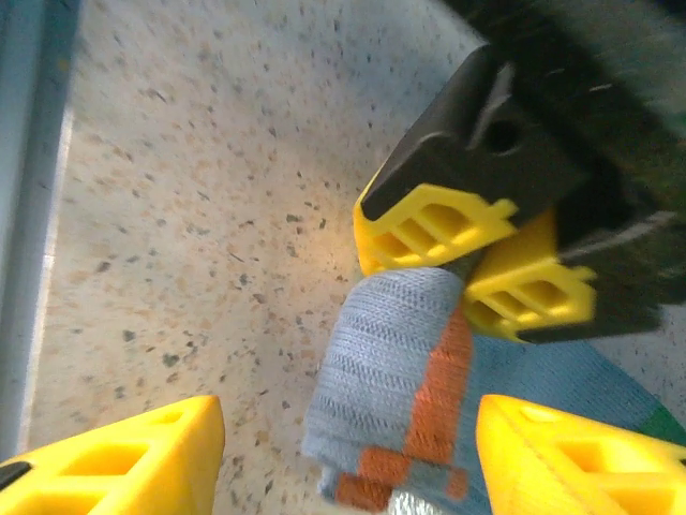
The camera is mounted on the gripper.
Projected onto the approach axis, the distance from the fingertips to the sock at column 405, row 374 comes to one centimetre.
The side of the gripper that the sock at column 405, row 374 is on is the right.
